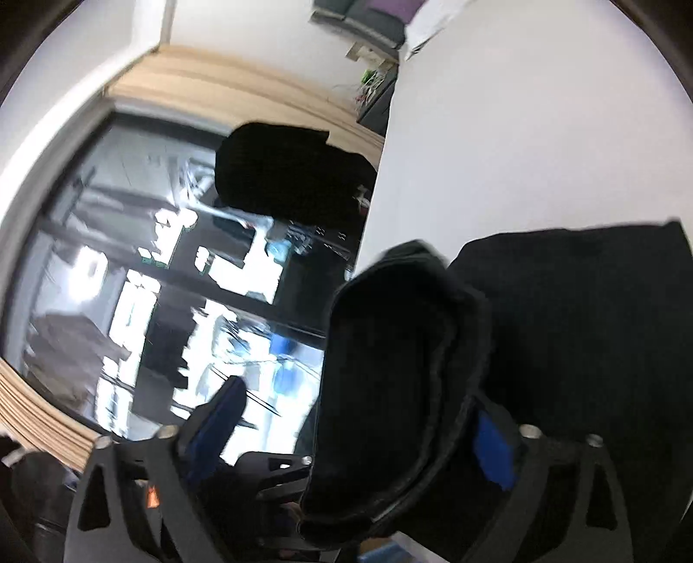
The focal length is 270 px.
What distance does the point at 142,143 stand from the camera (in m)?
1.352

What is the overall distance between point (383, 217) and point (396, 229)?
0.253ft

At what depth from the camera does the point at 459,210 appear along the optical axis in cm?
27.8

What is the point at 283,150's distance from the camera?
3.927 feet

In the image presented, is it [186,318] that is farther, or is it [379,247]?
[186,318]

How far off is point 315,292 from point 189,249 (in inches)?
60.86

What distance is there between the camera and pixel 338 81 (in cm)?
148.5

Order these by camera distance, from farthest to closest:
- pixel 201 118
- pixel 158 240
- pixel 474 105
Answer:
pixel 158 240 > pixel 201 118 > pixel 474 105

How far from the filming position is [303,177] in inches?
49.42

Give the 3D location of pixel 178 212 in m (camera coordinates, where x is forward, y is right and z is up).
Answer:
(2.084, -1.609, 0.826)

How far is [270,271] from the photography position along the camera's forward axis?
259.4cm

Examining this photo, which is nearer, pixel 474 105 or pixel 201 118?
pixel 474 105

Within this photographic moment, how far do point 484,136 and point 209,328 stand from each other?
2.598m

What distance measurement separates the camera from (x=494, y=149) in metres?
0.241

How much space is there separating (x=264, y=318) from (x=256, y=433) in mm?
1585

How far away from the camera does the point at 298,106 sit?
4.608 ft

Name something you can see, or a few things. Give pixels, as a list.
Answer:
- raised waistband [390, 347]
- large window [130, 282]

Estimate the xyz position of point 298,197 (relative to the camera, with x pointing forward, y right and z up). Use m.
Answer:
(1.283, -0.250, 0.522)
